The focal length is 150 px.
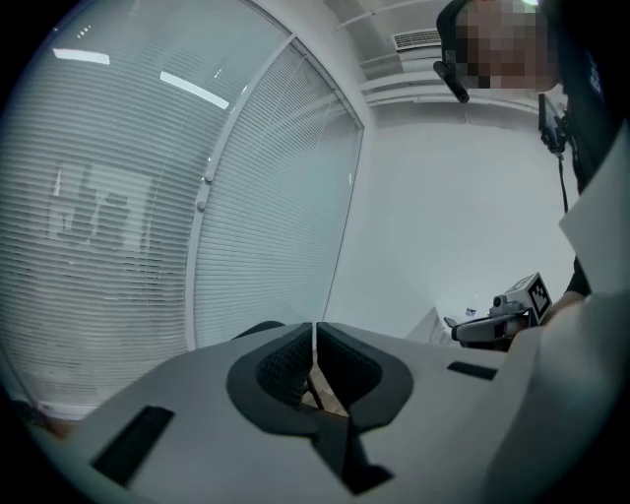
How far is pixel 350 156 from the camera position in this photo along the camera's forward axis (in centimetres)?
124.3

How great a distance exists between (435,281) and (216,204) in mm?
1555

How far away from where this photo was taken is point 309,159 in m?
0.869

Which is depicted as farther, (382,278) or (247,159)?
(382,278)

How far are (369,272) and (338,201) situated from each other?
70.1cm

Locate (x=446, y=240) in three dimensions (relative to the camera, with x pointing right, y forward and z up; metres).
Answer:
(1.092, 1.024, 0.098)

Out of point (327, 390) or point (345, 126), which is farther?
point (345, 126)

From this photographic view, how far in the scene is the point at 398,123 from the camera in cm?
133.7

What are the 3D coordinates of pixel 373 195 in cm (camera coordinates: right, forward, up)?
(56.9, 139.3, 57.3)

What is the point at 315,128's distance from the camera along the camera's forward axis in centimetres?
84.2

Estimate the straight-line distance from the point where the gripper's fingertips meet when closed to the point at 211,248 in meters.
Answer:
0.624

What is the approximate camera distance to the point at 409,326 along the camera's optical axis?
3.620 ft

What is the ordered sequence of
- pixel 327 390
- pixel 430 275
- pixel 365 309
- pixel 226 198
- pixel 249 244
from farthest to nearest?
pixel 365 309, pixel 430 275, pixel 327 390, pixel 249 244, pixel 226 198

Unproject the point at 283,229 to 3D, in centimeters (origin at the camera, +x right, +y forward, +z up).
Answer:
(-19.1, 82.2, 12.6)

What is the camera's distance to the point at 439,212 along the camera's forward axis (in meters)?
1.070

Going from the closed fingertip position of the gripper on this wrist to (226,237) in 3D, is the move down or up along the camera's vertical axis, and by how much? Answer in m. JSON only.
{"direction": "up", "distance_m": 0.116}

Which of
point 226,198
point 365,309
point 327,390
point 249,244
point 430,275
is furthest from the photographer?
point 365,309

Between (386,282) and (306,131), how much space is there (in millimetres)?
1326

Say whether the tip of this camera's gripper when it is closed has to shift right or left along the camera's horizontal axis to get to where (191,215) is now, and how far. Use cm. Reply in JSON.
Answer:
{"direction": "left", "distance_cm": 48.2}

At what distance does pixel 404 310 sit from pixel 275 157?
1.482m

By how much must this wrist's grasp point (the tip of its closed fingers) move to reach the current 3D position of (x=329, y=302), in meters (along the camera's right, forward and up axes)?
(0.112, 1.299, -0.441)

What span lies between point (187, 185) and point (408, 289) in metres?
1.571

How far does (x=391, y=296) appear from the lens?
3.998 ft

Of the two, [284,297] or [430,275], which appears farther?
[430,275]

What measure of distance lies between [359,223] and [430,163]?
0.965 metres

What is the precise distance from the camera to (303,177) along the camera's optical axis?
0.861 metres

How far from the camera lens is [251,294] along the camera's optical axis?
0.731 meters
